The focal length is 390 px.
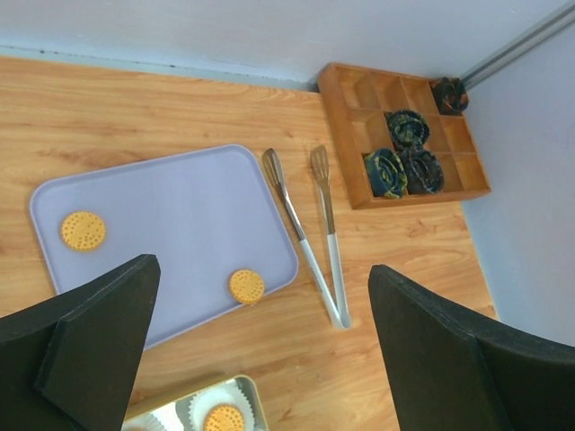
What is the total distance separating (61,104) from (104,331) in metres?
0.48

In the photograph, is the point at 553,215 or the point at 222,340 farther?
the point at 553,215

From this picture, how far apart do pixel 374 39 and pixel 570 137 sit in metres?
0.40

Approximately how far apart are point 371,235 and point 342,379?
0.793ft

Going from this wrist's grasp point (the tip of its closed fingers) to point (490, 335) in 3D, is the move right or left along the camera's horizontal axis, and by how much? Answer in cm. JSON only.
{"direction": "right", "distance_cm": 5.1}

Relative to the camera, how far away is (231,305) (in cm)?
50.3

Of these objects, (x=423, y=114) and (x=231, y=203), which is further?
(x=423, y=114)

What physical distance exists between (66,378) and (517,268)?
903 mm

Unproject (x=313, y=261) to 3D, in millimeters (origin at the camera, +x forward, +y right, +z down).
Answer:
(569, 36, 67)

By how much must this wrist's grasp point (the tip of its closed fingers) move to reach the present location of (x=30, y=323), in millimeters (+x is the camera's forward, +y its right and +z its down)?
(-72, -44, 2)

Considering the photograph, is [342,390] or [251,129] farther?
[251,129]

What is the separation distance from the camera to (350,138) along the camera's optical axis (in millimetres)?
667

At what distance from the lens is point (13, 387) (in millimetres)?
62

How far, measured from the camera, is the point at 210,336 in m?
0.48

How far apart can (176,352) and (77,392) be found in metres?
0.40

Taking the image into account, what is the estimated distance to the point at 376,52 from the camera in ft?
2.30

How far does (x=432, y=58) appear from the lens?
0.77 meters

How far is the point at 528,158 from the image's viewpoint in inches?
30.80

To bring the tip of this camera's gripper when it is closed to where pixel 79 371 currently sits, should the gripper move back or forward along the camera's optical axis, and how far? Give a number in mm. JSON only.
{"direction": "back", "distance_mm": 64}

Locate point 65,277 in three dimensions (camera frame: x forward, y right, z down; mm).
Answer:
(414, -248, 68)

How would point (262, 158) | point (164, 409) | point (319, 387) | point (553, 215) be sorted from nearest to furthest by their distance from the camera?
point (164, 409) < point (319, 387) < point (262, 158) < point (553, 215)

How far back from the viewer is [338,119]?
0.69 m

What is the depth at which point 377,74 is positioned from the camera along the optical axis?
2.487 feet

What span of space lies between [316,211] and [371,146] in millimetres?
189

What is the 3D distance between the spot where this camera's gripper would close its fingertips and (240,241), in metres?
0.40

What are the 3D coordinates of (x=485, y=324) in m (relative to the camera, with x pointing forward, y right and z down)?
(0.089, 0.044, 0.025)

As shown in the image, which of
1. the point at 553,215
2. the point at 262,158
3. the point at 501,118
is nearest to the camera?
the point at 262,158
